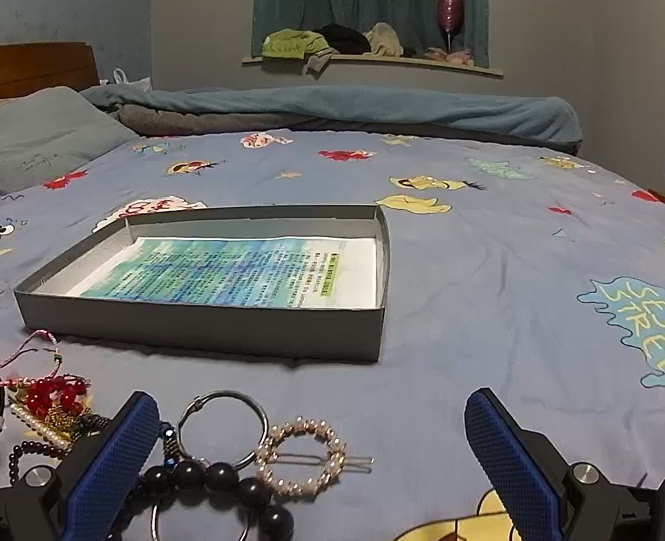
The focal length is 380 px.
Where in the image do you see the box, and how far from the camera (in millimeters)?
[201,331], 216 millimeters

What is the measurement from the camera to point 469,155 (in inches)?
33.11

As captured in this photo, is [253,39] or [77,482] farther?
[253,39]

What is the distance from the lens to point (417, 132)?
45.03 inches

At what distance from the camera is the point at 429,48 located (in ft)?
7.86

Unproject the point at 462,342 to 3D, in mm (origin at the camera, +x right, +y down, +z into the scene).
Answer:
(82, 45, 228)

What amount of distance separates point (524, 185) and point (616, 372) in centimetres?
50.4

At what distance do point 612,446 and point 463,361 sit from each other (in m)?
0.10

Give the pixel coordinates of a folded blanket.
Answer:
[344,110]

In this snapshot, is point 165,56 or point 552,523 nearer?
point 552,523

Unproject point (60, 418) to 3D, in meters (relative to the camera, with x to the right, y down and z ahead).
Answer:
(-0.156, 0.084, 0.168)

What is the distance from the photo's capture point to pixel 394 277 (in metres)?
0.32

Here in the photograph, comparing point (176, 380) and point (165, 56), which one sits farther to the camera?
point (165, 56)

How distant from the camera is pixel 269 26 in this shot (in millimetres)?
2067

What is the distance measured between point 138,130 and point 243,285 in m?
1.20

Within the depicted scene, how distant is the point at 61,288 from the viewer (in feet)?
0.96

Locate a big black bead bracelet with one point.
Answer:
(276, 517)

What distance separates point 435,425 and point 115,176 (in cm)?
79.1

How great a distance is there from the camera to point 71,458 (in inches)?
2.48

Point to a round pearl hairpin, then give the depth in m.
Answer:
(301, 486), 0.139 m

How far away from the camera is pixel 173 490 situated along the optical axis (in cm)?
13.9
